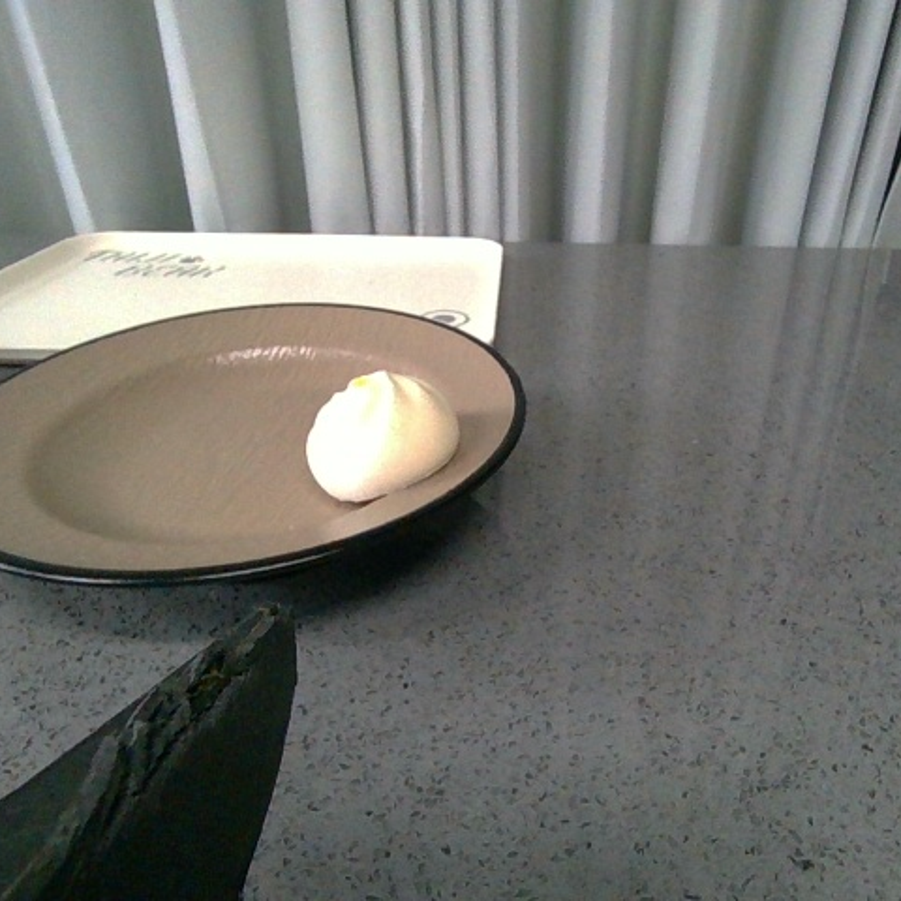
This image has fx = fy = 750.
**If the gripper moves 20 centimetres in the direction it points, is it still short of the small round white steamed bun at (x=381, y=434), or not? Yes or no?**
no

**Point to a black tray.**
I can't spot any black tray.

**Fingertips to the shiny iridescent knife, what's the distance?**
This photo doesn't show any shiny iridescent knife.

